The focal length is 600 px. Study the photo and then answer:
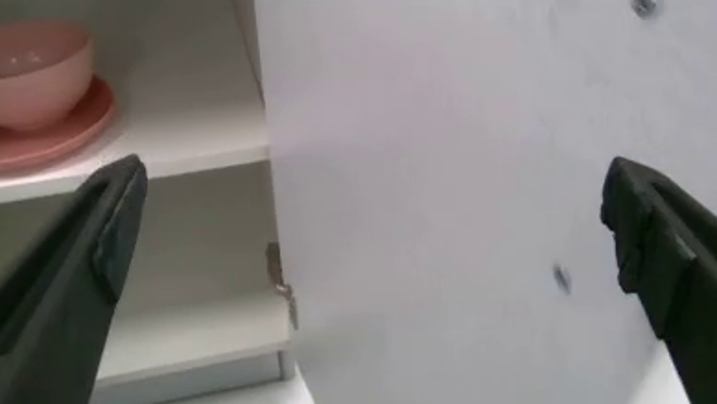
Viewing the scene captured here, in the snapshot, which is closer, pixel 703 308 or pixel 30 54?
pixel 703 308

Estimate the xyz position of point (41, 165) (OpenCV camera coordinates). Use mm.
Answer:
(-281, -32, 517)

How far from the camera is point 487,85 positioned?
0.691 ft

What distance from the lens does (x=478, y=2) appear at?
0.662 feet

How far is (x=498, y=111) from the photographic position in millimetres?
209

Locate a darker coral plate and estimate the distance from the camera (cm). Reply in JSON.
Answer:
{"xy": [24, 139], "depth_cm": 52.5}

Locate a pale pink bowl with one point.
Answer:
(17,71)

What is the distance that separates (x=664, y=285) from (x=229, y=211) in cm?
78.5

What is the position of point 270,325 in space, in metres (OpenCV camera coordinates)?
(-0.108, 0.152, 0.729)

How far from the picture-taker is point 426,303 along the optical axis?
31.0cm

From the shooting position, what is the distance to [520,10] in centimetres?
18.4

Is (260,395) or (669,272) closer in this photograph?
(669,272)

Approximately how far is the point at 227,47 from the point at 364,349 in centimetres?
39.3

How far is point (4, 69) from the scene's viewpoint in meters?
0.574

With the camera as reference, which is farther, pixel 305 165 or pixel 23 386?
pixel 305 165

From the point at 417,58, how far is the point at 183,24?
53.7 centimetres

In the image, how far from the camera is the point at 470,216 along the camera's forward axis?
0.244 metres

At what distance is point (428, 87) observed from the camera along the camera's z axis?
0.248m

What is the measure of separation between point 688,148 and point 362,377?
364 millimetres
